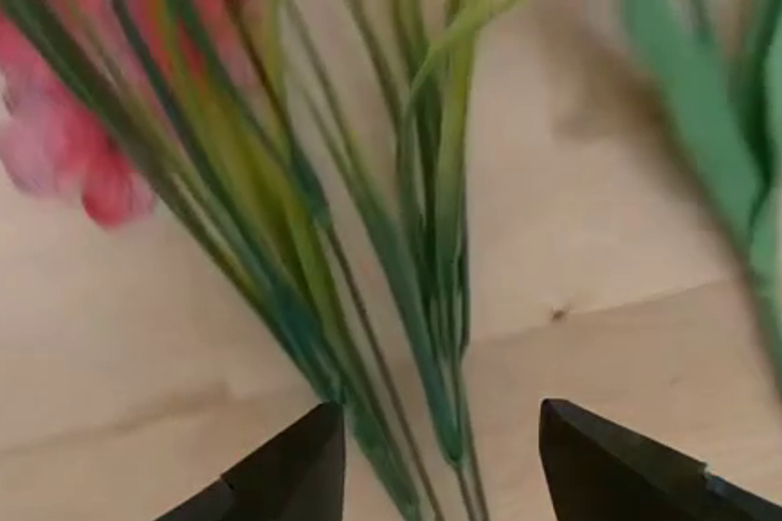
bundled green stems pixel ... column 438, row 392
